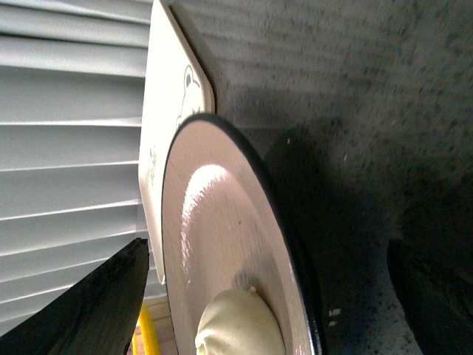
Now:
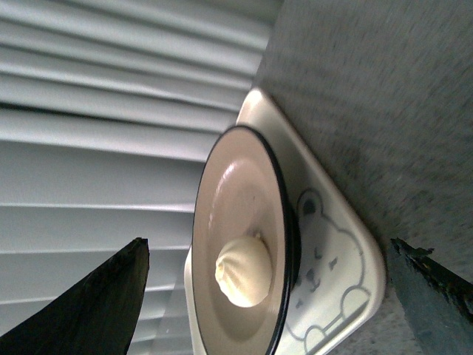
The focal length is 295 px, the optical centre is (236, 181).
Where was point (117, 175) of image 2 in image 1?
[58, 94]
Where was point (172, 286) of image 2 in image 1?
[136, 201]
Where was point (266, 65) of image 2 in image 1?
out of view
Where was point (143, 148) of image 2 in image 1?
[74, 64]
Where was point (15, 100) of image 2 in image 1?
out of view
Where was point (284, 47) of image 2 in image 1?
out of view
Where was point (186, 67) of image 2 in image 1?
out of view
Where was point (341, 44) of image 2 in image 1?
out of view
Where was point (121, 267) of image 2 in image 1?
on the gripper
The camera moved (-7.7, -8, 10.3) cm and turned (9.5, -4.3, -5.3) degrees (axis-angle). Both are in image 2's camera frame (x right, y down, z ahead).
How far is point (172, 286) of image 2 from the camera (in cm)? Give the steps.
Same point in image 1: (136, 201)
Lens distortion: small
With the camera's turn undone = (136, 201) rotated by (-9.5, 4.3, 5.3) degrees = (155, 242)
Shift in y = 242 − 286 = -44 px
Pixels from centre = 242 − 181 = 61 px
Depth = (focal length × move down − pixels from centre × move ahead) / shift = (295 × (-8) − 61 × 10.3) / (-44) = (-2360 − 628.3) / (-44) = -2988.3 / (-44) = 67.9 cm
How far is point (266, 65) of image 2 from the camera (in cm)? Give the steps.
Same point in image 1: out of view, so can't triangulate
Estimated depth ≈ 34.5 cm
